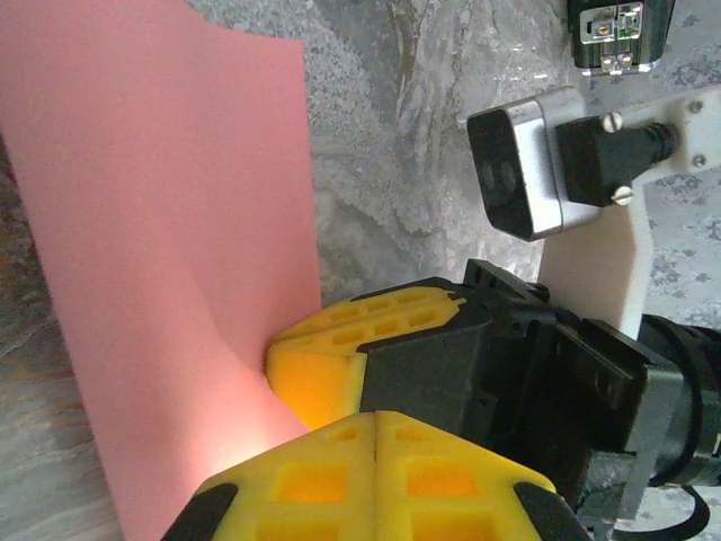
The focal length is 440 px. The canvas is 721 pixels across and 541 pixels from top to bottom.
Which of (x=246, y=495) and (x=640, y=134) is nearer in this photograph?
(x=246, y=495)

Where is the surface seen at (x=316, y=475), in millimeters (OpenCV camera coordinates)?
(-8, 33, 71)

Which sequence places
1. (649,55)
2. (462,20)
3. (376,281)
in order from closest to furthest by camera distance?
1. (376,281)
2. (462,20)
3. (649,55)

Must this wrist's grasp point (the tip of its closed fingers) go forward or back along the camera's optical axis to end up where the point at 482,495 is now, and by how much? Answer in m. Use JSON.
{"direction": "back", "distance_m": 0.033}

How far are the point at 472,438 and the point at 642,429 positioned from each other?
0.046 meters

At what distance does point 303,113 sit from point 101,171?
66 millimetres

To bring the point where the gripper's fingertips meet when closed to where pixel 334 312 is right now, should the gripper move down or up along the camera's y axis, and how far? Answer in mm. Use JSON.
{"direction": "up", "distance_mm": 20}

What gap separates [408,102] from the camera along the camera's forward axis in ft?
0.628

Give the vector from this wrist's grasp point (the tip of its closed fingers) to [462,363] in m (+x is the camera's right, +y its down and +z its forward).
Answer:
(0.026, -0.009, 0.031)

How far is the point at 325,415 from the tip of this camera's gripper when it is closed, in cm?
4.0

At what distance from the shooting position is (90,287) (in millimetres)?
98

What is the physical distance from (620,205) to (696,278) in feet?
1.688

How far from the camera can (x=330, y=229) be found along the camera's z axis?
0.538ft

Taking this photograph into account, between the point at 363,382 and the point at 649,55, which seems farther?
the point at 649,55

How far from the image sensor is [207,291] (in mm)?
125

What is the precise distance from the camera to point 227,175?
0.402 ft

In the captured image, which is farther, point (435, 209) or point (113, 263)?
point (435, 209)

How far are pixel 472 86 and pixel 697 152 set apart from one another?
14.9 cm

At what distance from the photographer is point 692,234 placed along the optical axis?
519 mm

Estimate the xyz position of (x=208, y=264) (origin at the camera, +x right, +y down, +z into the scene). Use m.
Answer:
(-0.044, -0.002, 0.123)

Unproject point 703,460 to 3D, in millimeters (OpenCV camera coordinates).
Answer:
(107, 60, 139)

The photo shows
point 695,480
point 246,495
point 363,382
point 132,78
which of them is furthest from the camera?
point 695,480

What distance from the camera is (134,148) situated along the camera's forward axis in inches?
3.97

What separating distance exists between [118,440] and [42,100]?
8.0cm

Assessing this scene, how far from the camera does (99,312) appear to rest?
0.331 feet

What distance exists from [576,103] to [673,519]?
26.19 inches

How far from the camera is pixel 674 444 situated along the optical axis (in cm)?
13.7
